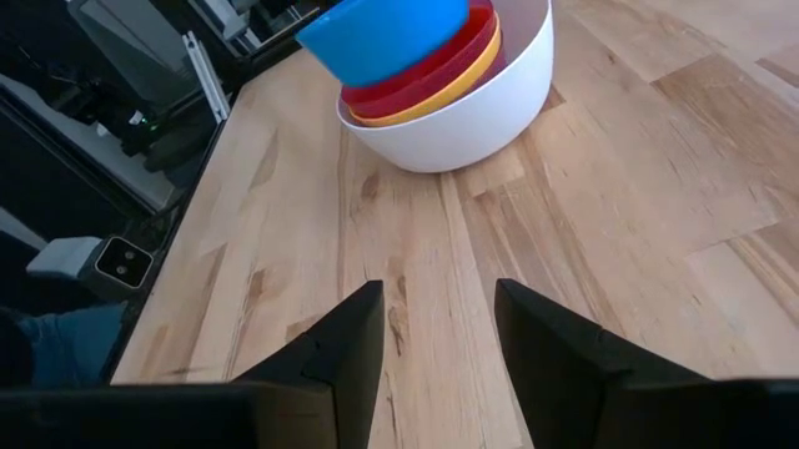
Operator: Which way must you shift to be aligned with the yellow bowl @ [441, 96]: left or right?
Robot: right
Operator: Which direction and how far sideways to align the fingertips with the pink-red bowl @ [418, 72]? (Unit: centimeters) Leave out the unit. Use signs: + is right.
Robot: -0.1
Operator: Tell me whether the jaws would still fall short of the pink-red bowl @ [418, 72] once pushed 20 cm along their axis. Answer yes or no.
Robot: no
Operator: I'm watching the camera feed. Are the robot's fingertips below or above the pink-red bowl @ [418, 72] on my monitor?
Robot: below
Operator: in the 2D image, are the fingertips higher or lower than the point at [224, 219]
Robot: lower
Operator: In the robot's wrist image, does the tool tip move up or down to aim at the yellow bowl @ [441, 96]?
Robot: up
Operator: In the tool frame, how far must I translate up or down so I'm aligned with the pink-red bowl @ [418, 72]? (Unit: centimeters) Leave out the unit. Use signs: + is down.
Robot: -5.7
